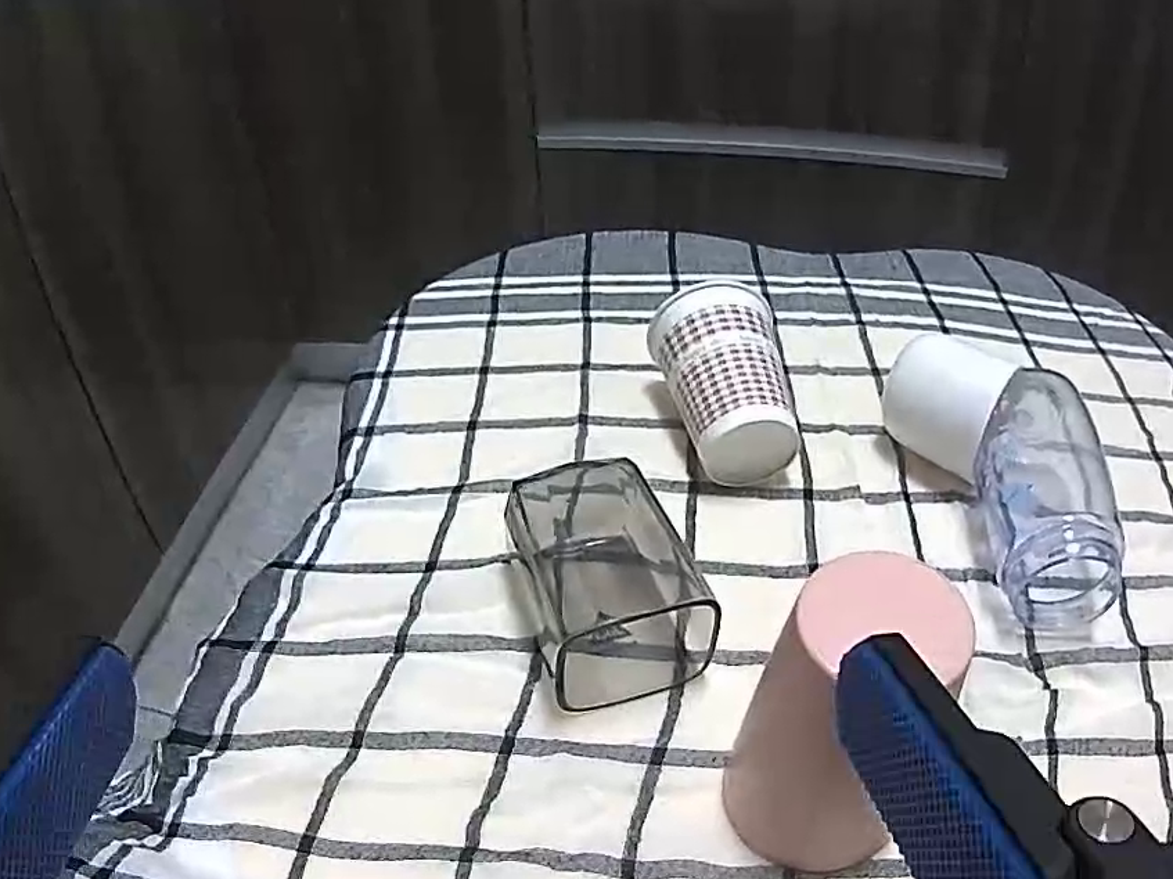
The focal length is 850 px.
- Is the white cup @ column 946, row 397 positioned on the right or on the left of the dotted paper cup @ column 724, row 384, as seen in the image?
- Right.
- To get the dotted paper cup @ column 724, row 384 onto the pink cup @ column 799, row 731, is the required image direction down or up?
- Down.
- the spot where the pink cup @ column 799, row 731 is: what camera-relative move (left/right, up/down, forward/back) gets the white cup @ column 946, row 397 there?
- Left: 5.5 inches, down: 4.0 inches and back: 6.2 inches.
- If the pink cup @ column 799, row 731 were pushed to the dotted paper cup @ column 724, row 384, would it move closer to the viewer or farther from the viewer?
- Farther.
- Is the dotted paper cup @ column 724, row 384 too wide to fit in the gripper, which opens to 4 inches? Yes or no?
- No.
